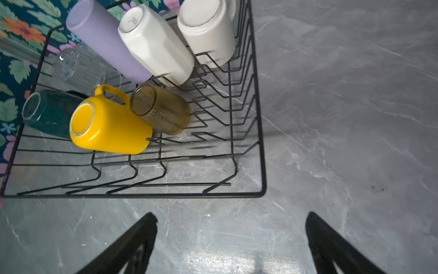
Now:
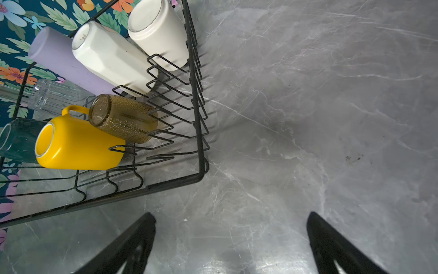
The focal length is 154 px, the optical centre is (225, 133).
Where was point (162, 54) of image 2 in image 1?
[208, 52]
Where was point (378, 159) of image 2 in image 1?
[400, 194]
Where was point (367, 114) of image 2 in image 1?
[396, 152]
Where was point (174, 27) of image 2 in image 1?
[226, 29]
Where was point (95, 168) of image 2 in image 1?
[123, 152]
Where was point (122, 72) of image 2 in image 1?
[164, 63]
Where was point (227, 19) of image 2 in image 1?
[270, 25]
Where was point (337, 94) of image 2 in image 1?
[372, 127]
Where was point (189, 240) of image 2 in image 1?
[210, 234]
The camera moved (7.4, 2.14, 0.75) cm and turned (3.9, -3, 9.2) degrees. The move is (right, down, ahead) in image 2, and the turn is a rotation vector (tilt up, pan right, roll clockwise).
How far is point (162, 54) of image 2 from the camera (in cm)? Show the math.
In image 1: (208, 52)
Lens distortion: small, but non-square pixels can throw off triangulation
Depth by eye ≈ 26.4 cm
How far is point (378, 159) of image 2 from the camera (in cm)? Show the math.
In image 1: (400, 194)
Lens distortion: small
With the camera's turn undone = (400, 194) rotated by (-3.9, 3, -9.2) degrees = (434, 178)
Disparity in x = 434 − 378 = 56 px
Pixels from centre = 434 − 225 = 209 px
Depth = (focal length × move right − pixels from centre × move ahead) ÷ disparity = (154 × 7.4 − 209 × 0.75) ÷ 56 = (1139.6 − 156.75) ÷ 56 = 982.85 ÷ 56 = 17.6 cm
